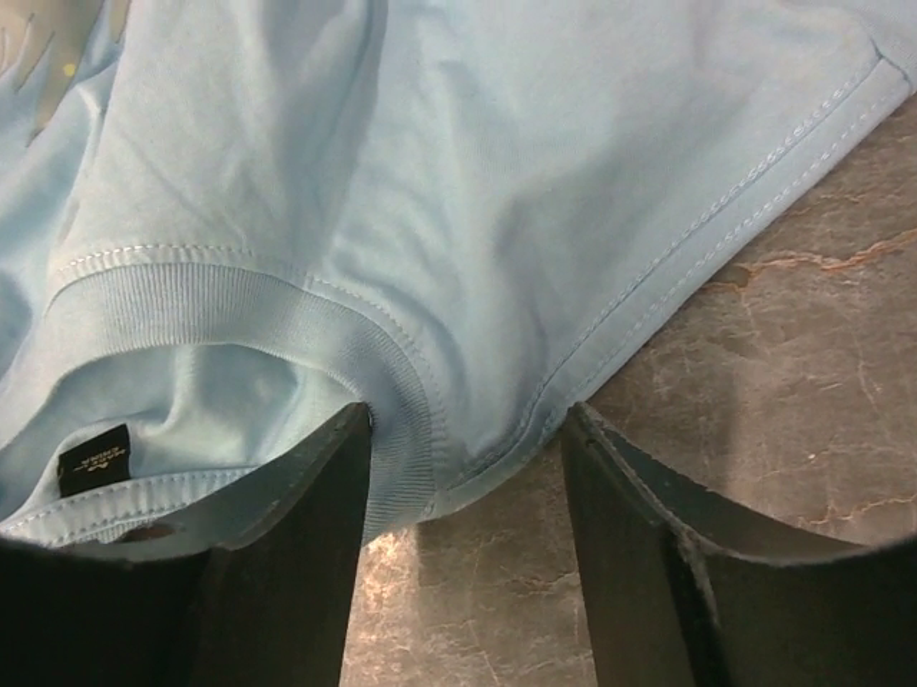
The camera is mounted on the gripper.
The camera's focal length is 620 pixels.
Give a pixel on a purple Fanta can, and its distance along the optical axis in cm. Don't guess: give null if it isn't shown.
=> null
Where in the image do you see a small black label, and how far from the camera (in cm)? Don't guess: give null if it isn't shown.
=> (93, 458), 14.9 cm
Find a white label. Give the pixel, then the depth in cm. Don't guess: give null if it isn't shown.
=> null
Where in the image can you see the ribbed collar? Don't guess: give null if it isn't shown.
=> (225, 301)
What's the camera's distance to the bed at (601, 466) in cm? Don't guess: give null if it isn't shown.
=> null
